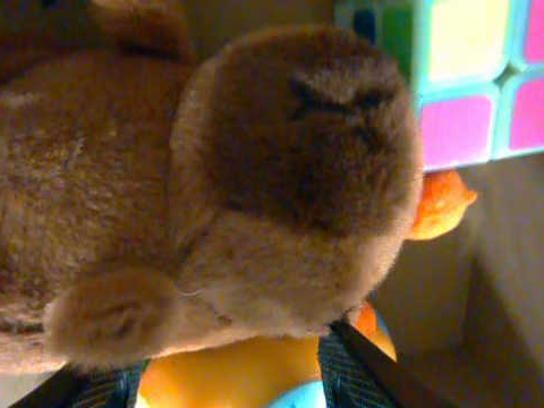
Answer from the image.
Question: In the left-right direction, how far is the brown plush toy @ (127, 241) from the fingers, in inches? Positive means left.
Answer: 0.9

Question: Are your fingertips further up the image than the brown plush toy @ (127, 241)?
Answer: no

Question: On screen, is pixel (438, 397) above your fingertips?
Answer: no

